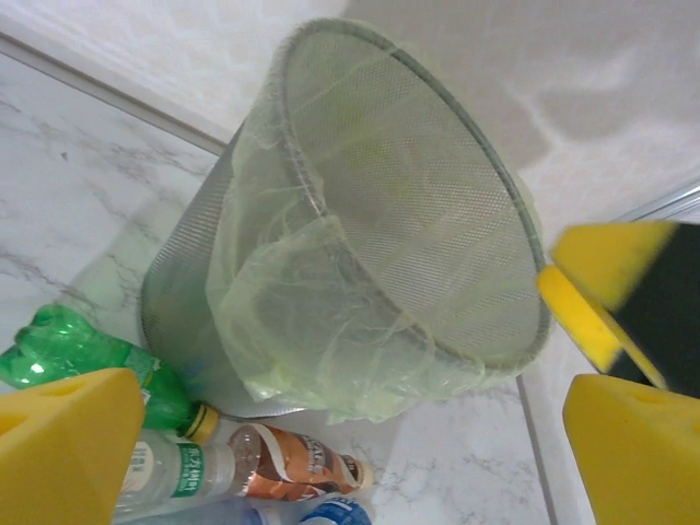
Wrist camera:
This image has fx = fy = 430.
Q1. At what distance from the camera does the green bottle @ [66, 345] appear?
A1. About 0.301 metres

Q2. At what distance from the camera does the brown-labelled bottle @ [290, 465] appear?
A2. About 0.369 metres

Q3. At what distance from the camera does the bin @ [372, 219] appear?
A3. About 0.462 metres

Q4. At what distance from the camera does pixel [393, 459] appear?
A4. About 0.526 metres

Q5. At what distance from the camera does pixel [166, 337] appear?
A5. About 0.350 metres

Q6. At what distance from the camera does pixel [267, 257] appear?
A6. About 0.184 metres

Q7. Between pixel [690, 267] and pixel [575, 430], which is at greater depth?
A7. Pixel [690, 267]

